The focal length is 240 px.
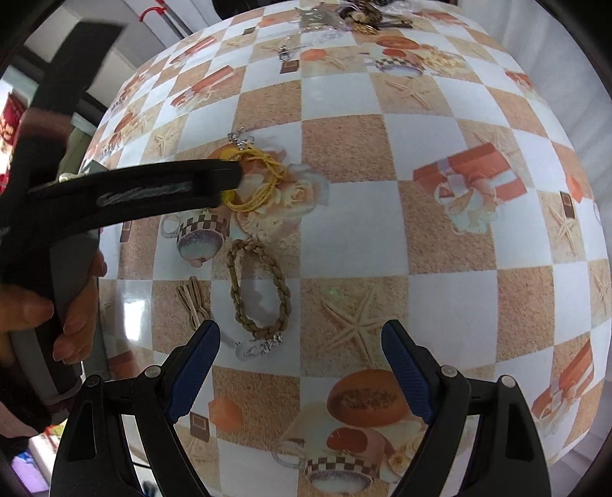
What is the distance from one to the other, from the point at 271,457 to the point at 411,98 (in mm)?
307

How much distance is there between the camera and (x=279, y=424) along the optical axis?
0.132m

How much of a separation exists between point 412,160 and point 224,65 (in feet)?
0.890

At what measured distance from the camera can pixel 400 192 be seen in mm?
141

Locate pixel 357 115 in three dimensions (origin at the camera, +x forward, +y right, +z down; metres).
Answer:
(0.159, 0.046, -0.116)

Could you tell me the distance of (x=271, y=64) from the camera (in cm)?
19.7

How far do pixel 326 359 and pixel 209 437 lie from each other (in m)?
0.121

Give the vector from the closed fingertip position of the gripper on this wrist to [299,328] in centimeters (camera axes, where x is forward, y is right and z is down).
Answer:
(1.2, -0.1, 0.5)

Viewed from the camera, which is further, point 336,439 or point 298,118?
point 298,118

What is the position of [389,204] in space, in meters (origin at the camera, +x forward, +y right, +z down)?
(0.142, 0.058, -0.036)

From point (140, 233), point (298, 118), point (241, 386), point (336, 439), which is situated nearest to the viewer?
point (336, 439)

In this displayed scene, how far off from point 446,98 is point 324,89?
0.114 meters

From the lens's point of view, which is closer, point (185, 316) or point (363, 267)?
point (363, 267)

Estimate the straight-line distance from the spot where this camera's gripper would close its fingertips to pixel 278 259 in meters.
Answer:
0.046

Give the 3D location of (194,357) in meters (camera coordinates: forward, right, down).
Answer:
(0.084, -0.043, 0.039)

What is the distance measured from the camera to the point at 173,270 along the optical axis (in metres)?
0.173

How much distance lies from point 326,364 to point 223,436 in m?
0.104

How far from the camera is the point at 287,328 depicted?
0.467 ft

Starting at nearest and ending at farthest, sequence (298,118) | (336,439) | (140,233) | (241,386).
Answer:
1. (336,439)
2. (241,386)
3. (298,118)
4. (140,233)

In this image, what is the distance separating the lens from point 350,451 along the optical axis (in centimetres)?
11.6

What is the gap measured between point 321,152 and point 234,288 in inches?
4.50

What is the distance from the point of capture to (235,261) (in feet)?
0.524

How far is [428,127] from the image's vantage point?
0.470 ft

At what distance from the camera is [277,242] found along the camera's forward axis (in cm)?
15.5

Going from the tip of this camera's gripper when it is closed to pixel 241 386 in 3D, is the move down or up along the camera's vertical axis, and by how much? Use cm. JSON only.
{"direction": "down", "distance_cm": 5.0}

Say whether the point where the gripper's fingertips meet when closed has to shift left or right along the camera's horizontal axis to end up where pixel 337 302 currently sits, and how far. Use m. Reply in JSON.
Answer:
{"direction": "right", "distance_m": 0.021}

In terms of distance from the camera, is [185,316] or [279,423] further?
[185,316]
